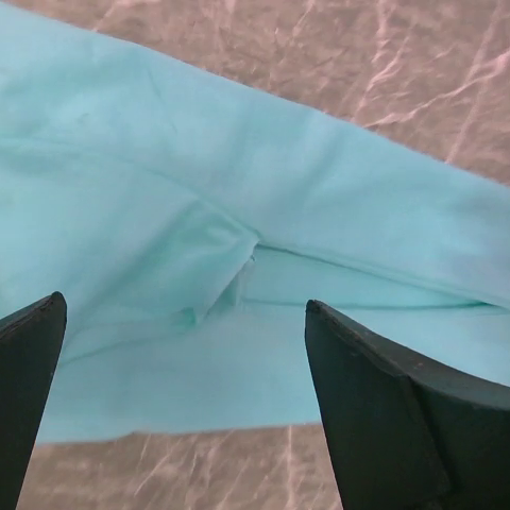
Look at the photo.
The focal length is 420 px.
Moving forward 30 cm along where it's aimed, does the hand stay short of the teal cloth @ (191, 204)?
no
